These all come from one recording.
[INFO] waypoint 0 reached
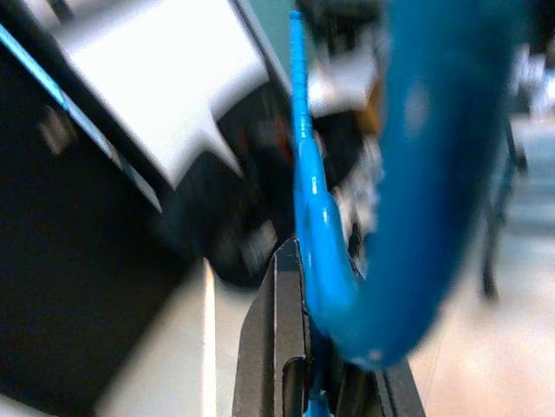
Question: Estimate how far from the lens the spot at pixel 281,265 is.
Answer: 8.4 centimeters

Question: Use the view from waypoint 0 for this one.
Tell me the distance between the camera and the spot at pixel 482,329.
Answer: 84.1 centimeters

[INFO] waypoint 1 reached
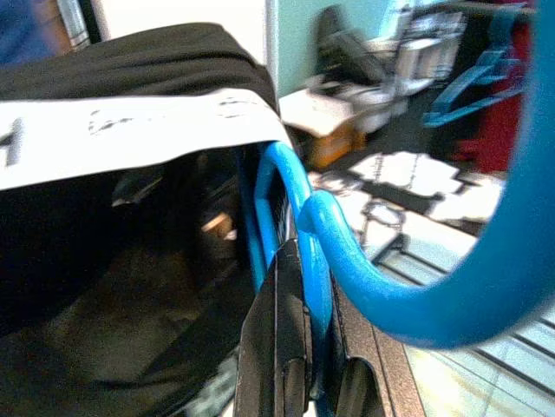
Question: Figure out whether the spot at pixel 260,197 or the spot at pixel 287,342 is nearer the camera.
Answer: The spot at pixel 287,342

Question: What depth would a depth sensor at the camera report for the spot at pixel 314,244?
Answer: 7.8 centimeters

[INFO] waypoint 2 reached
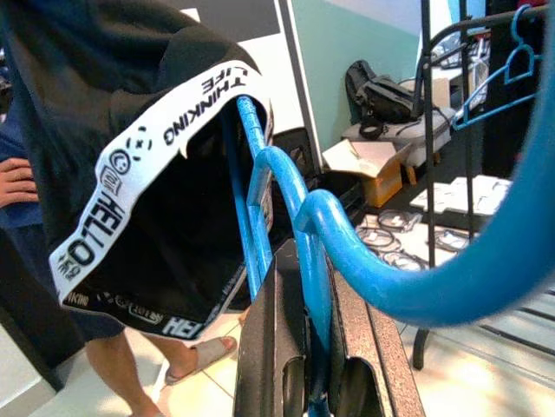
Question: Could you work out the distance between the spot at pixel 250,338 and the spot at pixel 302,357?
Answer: 1.1 centimeters

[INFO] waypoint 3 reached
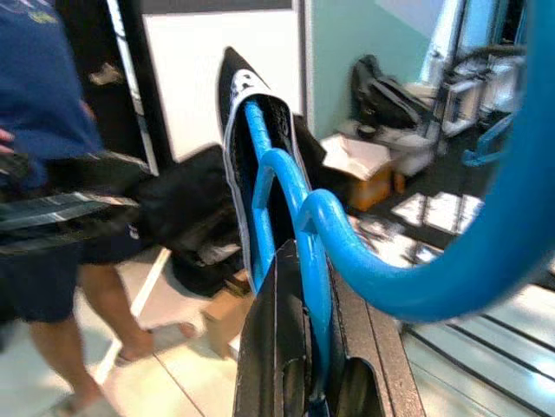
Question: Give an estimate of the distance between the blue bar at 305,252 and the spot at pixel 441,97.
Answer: 83.5 centimeters

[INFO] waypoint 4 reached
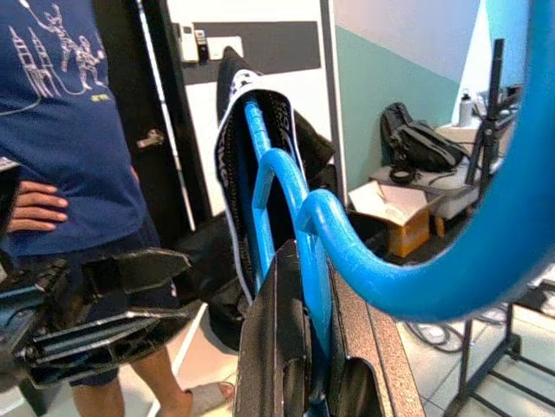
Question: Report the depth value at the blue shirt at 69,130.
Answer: 62.0 centimeters

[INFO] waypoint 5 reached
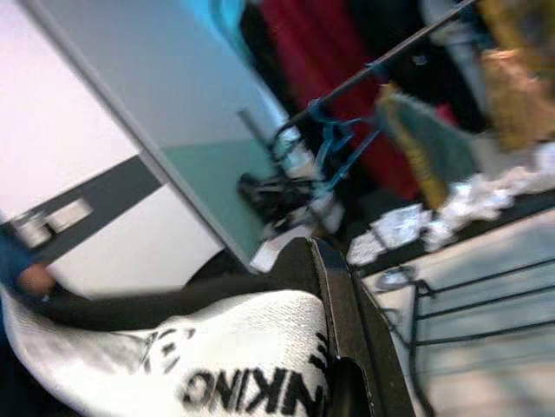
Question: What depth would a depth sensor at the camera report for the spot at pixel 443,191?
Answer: 72.6 centimeters

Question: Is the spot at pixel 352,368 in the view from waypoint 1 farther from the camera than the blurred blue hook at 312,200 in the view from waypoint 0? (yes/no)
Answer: No

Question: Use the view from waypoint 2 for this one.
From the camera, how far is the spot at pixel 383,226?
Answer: 159.8 centimeters

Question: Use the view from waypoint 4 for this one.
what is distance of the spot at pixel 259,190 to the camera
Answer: 11.8 centimeters

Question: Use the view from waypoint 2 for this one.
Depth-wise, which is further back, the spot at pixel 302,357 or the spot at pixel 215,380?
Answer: The spot at pixel 215,380

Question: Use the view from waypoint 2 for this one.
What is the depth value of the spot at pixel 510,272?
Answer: 5.3 centimeters

